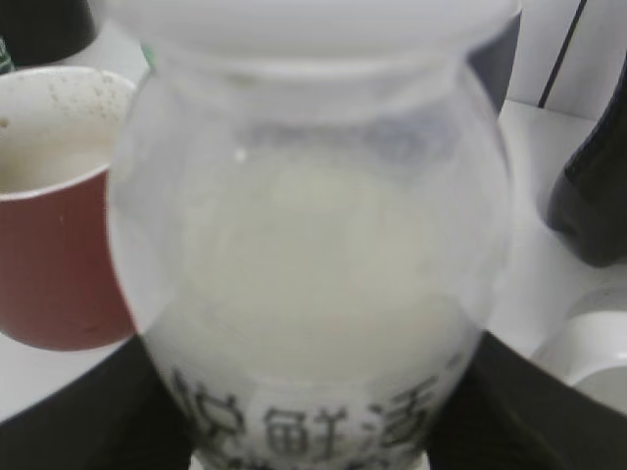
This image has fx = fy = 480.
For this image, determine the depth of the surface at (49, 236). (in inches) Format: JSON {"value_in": 5.5}
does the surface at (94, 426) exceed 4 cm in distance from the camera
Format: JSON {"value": true}
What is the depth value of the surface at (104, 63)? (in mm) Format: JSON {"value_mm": 357}
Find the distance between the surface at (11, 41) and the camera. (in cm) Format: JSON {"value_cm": 32.9}
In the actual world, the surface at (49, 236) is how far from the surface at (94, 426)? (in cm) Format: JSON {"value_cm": 9.2}
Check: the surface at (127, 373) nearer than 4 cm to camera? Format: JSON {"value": false}
